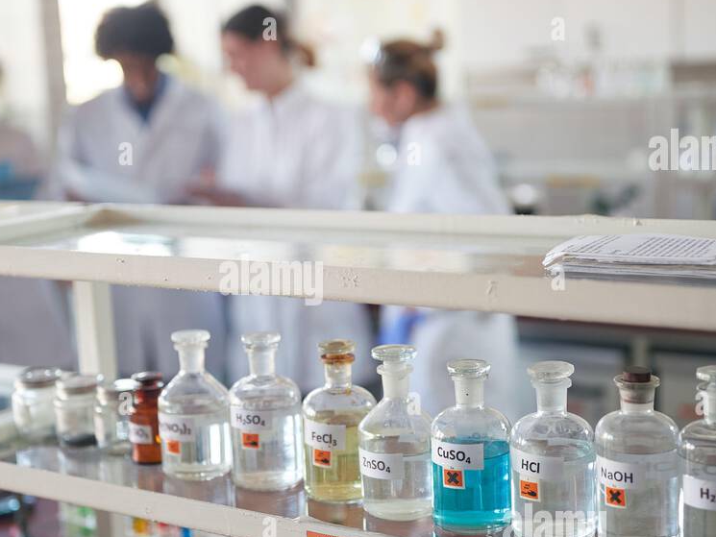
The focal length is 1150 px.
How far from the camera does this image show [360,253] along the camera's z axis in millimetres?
1405

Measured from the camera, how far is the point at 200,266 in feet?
4.28

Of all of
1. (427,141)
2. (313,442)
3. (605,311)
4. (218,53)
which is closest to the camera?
(605,311)

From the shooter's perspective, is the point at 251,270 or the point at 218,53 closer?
the point at 251,270

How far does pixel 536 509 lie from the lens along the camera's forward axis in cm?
127

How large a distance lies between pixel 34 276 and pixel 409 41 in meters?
1.86

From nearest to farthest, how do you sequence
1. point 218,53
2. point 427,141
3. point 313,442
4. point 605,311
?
point 605,311 < point 313,442 < point 427,141 < point 218,53

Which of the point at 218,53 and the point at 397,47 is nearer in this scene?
the point at 397,47

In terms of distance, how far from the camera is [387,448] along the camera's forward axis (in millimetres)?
1329

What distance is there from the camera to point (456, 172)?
9.61ft

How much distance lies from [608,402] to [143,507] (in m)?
2.61

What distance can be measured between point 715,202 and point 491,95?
97 centimetres

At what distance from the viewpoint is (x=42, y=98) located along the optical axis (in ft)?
16.4

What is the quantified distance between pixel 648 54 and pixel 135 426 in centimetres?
370

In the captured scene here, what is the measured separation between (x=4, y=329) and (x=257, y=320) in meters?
0.76

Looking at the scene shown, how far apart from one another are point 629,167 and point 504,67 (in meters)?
0.94

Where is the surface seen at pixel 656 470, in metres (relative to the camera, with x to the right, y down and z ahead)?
(0.31, 0.21, 1.20)

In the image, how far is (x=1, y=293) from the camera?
10.2 feet

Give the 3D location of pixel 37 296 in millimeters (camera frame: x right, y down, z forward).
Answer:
(-901, 77, 3185)

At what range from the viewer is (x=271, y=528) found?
1.33m

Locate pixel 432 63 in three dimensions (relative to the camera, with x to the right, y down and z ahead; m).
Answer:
(0.19, -0.53, 3.02)

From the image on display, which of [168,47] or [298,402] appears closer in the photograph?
[298,402]

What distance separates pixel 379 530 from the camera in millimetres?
1312
